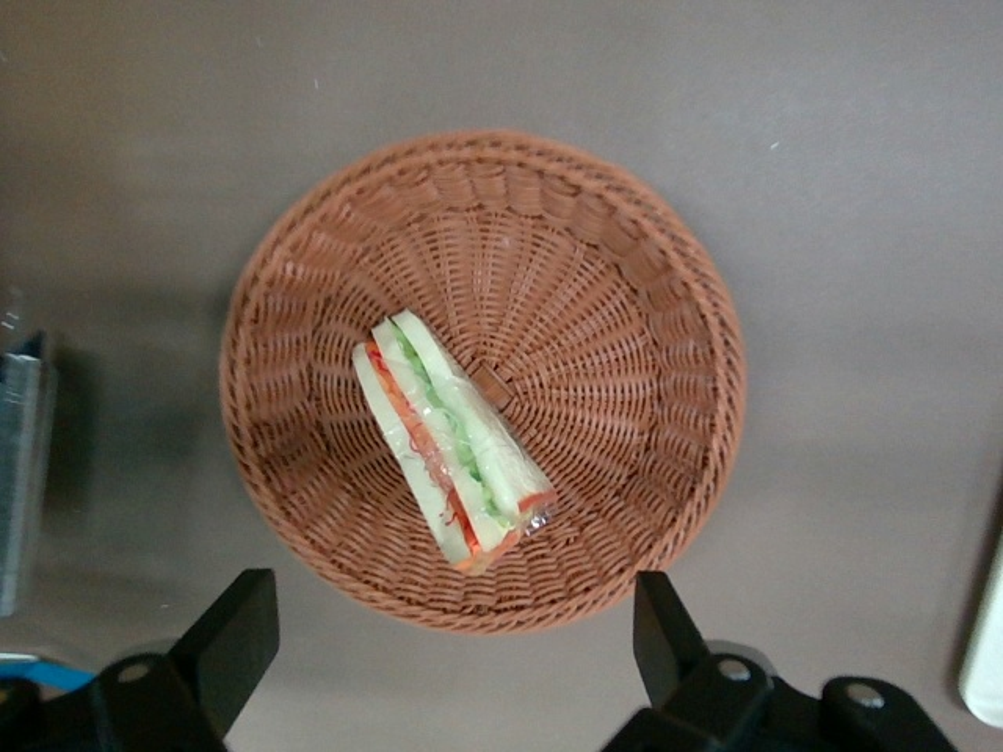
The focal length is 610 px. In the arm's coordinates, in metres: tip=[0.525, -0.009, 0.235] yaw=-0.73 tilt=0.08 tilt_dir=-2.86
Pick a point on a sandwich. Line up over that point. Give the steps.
Sandwich: pixel (456, 444)
Spot straight below the gripper: (498, 387)
Offset right in the image ≈ -0.018 m
Offset up in the image ≈ -0.012 m
Image right, in the arm's axes = (cos(yaw), sin(yaw)) = (cos(-0.73), sin(-0.73)) = (0.745, -0.667)
Image up, in the arm's axes = (-sin(yaw), cos(yaw)) = (0.667, 0.745)
Move = offset right · image right + offset up · image up = -0.018 · (0.745, -0.667) + (-0.012) · (0.667, 0.745) = (-0.021, 0.003) m
New position = tip + move = (0.525, -0.009) + (-0.021, 0.003) = (0.504, -0.006) m
Length of the move = √((-0.021)² + 0.003²) = 0.021 m
Lined up before the move (within 0.02 m)? 0.021 ≥ 0.02, so no
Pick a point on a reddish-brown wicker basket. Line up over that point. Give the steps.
Reddish-brown wicker basket: pixel (657, 296)
Spot straight below the gripper: (498, 387)
Offset right in the image ≈ 0.092 m
Offset up in the image ≈ 0.056 m
Image right, in the arm's axes = (cos(yaw), sin(yaw)) = (cos(-0.73), sin(-0.73)) = (0.745, -0.667)
Image up, in the arm's axes = (-sin(yaw), cos(yaw)) = (0.667, 0.745)
Move = offset right · image right + offset up · image up = 0.092 · (0.745, -0.667) + 0.056 · (0.667, 0.745) = (0.106, -0.020) m
New position = tip + move = (0.525, -0.009) + (0.106, -0.020) = (0.631, -0.029) m
Length of the move = √(0.106² + (-0.020)²) = 0.108 m
Lined up before the move (within 0.02 m)? 0.108 ≥ 0.02, so no
